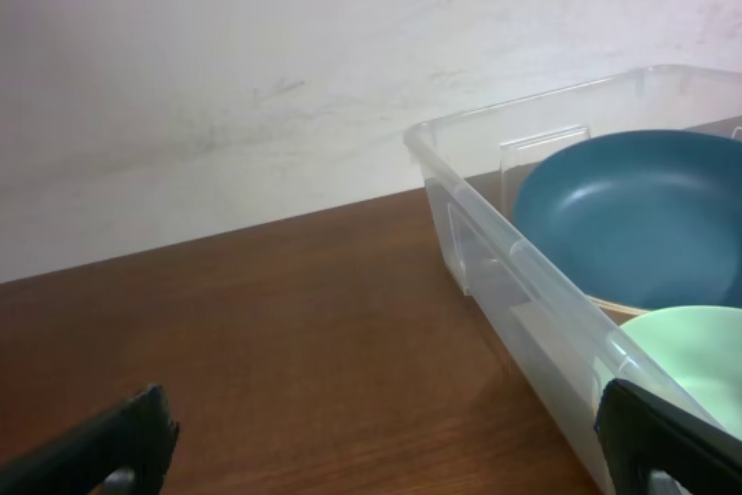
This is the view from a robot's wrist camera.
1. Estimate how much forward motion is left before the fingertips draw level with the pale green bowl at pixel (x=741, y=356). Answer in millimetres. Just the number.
114
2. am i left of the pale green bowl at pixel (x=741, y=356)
Yes
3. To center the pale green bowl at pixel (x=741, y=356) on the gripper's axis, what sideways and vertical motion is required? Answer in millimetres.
right: 186 and down: 81
